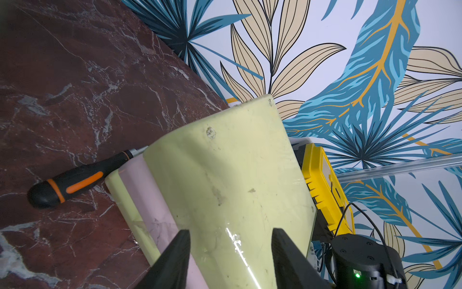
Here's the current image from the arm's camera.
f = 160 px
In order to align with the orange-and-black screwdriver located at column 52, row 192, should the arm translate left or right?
Left.

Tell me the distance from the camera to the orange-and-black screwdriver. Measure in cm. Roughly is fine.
19 cm.

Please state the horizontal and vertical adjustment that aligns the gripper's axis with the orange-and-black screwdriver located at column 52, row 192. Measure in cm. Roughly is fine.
21 cm to the left, 5 cm down.

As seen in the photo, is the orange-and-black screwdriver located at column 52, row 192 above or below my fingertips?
Above.

